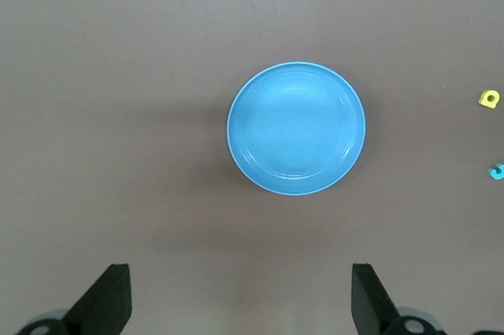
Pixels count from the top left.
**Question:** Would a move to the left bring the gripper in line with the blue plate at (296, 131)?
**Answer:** no

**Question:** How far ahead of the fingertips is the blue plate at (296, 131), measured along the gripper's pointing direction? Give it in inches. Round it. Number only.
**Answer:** 16

